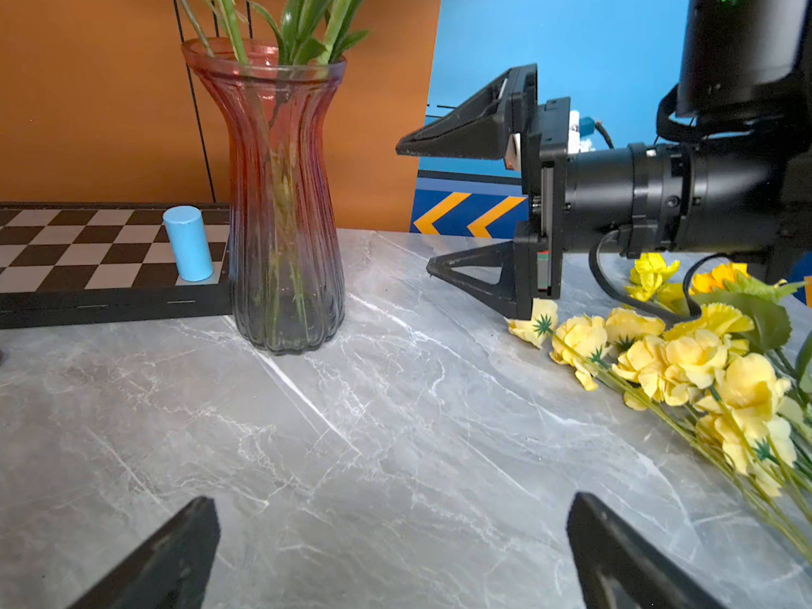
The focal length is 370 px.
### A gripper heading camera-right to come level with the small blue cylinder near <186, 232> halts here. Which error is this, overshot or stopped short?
overshot

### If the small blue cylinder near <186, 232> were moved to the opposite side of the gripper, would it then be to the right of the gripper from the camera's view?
yes

